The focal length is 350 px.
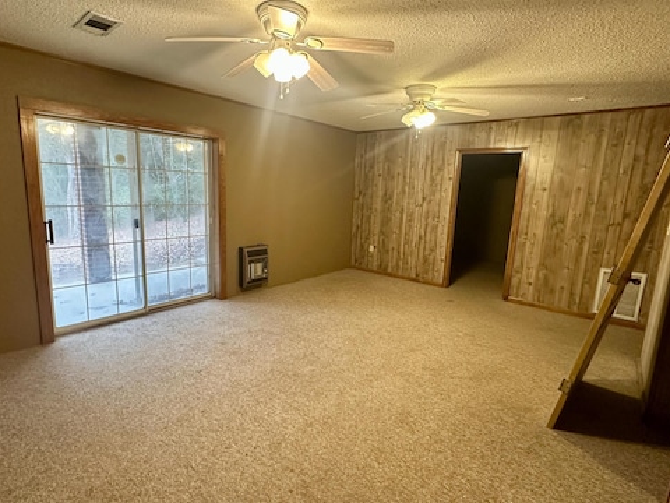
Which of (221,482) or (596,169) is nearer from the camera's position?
(221,482)

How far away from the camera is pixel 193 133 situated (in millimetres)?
3642

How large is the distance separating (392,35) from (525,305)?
3.77 meters

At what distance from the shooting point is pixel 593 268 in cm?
425

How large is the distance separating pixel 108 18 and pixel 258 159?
2.41 m

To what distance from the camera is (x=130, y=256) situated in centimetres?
346

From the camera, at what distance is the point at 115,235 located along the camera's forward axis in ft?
10.9

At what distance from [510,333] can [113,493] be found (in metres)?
3.51

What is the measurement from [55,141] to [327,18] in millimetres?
2536

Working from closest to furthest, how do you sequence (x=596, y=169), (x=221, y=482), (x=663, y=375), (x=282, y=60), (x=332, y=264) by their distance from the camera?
(x=221, y=482) → (x=282, y=60) → (x=663, y=375) → (x=596, y=169) → (x=332, y=264)

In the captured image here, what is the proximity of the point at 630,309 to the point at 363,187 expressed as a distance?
3.74 meters

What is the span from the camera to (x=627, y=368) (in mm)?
3094

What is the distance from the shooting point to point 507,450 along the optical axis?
2.00 metres

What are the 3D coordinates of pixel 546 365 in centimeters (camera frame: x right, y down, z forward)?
(172, 94, 303)

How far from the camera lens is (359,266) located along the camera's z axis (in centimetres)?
624

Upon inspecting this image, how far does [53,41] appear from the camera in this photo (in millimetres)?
2343

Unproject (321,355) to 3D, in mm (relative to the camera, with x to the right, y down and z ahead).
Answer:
(-125, 872, 2938)

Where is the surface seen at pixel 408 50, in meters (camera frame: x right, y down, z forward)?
(0.48, -1.36, 2.43)

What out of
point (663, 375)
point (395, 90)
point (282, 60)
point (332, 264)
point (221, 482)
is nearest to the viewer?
point (221, 482)

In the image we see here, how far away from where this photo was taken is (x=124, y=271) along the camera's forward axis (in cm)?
346

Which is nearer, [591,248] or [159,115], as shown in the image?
[159,115]

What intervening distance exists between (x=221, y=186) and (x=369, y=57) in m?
2.22

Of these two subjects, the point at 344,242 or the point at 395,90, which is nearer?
the point at 395,90
